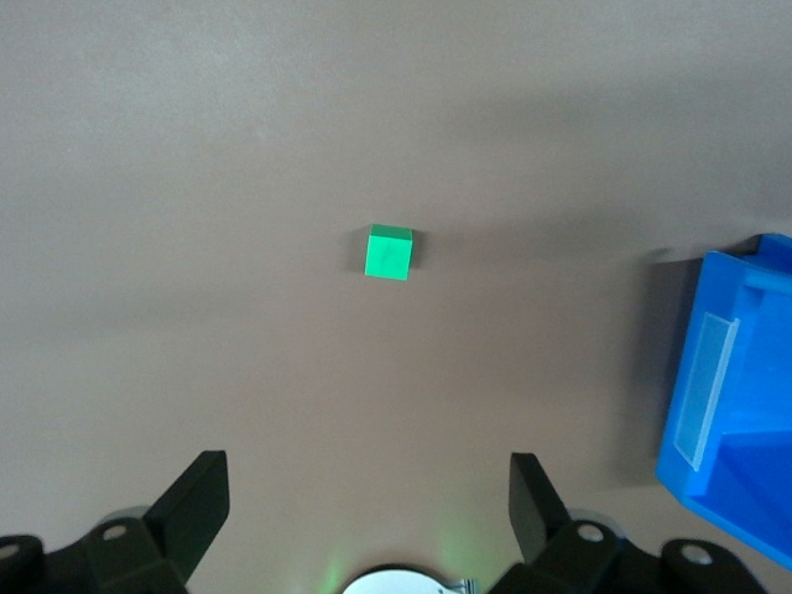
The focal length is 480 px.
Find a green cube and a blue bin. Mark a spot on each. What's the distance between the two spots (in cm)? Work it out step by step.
Green cube: at (389, 253), depth ≈ 39.5 cm
Blue bin: at (730, 328), depth ≈ 37.3 cm
Offset in the image plane ≈ 27.5 cm
Depth offset = 39.5 − 37.3 = 2.2 cm
Distance = √(offset in the image plane² + depth offset²) = √(27.5² + 2.2²) = 27.6 cm
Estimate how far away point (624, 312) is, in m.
0.445
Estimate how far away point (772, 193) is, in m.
0.398
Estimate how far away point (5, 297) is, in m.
0.443
